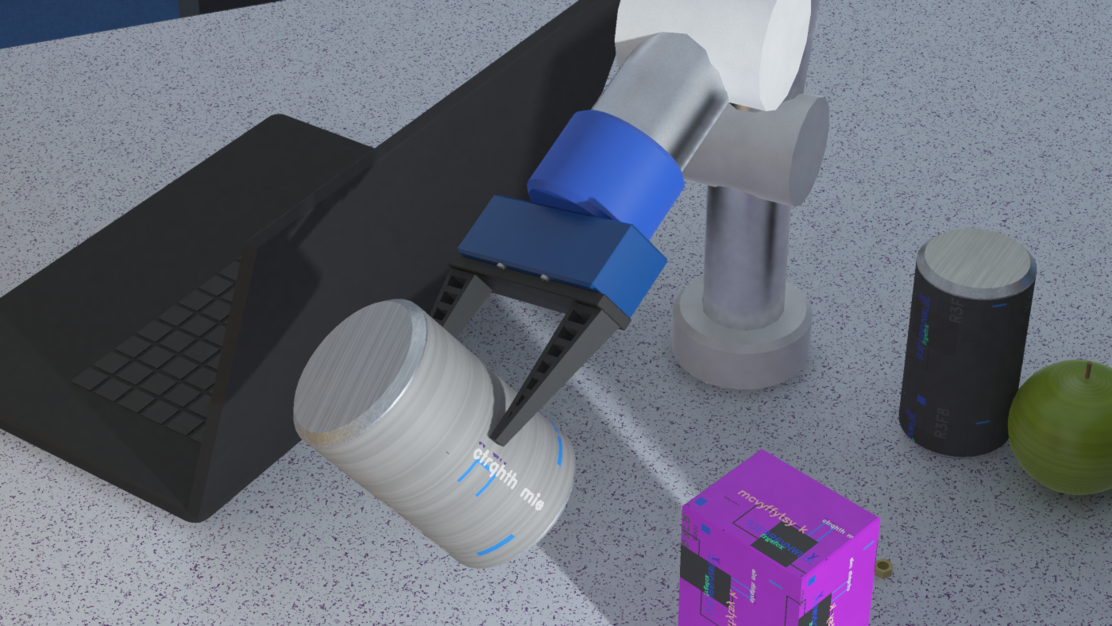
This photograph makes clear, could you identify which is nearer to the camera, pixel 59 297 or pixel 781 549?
pixel 781 549

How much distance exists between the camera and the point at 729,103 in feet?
3.921

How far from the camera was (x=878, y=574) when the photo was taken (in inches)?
45.22

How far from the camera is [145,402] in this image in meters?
1.255

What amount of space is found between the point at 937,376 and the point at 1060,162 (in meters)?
0.347

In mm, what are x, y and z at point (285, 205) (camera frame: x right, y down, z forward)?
(-181, -72, 1424)

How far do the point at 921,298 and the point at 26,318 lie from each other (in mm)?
552

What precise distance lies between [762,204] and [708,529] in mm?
277

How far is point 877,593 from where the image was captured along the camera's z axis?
114.0cm

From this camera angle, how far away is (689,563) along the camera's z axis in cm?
102.3

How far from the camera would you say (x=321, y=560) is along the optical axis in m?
1.164

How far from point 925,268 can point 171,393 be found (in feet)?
1.469

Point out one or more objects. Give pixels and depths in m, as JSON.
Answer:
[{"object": "laptop", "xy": [353, 244], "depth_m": 1.128}]

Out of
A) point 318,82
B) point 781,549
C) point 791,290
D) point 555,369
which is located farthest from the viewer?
point 318,82

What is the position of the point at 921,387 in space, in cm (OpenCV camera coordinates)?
(20.8, 4.2, 120.8)

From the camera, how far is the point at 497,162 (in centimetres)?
124.5

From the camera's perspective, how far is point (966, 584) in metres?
1.145

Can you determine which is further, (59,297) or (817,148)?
(59,297)
